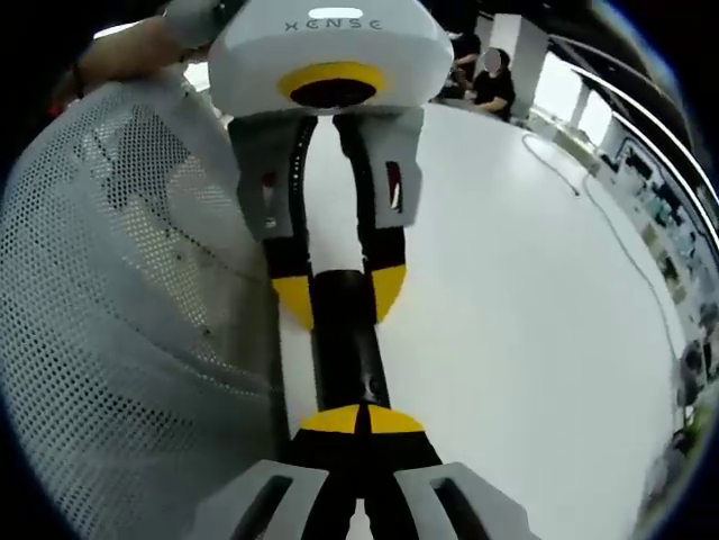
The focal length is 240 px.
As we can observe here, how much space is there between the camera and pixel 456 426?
0.130 meters

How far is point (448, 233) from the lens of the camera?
224 millimetres

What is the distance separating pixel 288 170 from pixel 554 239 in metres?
0.336

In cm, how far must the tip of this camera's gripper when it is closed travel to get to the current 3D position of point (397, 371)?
2.7

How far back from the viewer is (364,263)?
139 mm

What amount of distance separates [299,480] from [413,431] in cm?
4.7

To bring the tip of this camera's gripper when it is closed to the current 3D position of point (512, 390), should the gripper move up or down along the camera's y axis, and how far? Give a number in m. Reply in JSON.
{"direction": "down", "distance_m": 0.024}

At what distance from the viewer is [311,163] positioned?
0.932ft

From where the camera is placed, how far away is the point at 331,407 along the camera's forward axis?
0.126m

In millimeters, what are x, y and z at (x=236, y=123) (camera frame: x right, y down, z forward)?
(-56, -74, 77)

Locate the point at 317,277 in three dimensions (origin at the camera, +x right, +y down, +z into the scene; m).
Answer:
(-0.032, -0.008, 0.174)

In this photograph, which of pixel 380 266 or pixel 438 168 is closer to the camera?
pixel 380 266

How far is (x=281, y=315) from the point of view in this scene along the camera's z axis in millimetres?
168

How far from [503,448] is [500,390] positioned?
4.6 centimetres

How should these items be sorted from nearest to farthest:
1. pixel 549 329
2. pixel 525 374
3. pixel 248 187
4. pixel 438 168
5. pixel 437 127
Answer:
pixel 248 187 → pixel 525 374 → pixel 549 329 → pixel 438 168 → pixel 437 127

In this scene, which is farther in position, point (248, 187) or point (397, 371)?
point (397, 371)

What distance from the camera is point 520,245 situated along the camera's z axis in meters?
0.226

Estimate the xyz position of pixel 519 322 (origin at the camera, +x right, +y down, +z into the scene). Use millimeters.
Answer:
(140, 31, 174)

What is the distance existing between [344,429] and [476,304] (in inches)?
5.93

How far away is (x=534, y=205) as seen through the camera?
11.07 inches

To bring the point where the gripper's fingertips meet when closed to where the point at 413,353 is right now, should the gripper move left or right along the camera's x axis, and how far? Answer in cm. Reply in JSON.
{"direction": "right", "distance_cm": 2.6}

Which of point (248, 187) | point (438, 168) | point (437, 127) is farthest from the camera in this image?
point (437, 127)

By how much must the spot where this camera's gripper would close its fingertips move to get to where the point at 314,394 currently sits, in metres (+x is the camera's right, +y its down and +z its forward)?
(-0.041, 0.013, 0.011)

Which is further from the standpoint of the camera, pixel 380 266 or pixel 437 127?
pixel 437 127

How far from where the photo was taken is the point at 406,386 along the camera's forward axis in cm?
14.5

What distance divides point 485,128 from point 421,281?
23.87 inches

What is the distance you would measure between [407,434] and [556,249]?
0.308 metres
